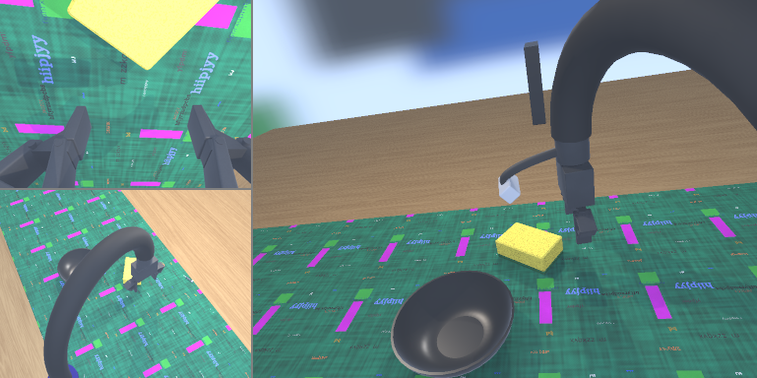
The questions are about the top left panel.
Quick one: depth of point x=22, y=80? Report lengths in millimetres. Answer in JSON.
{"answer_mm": 177}

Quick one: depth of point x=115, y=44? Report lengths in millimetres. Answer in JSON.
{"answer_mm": 110}

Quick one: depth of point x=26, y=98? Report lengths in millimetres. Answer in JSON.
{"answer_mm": 193}

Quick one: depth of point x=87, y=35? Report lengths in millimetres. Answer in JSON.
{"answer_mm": 143}

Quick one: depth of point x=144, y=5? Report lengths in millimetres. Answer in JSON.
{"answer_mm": 93}

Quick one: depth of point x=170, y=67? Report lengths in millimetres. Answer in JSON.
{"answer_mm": 160}

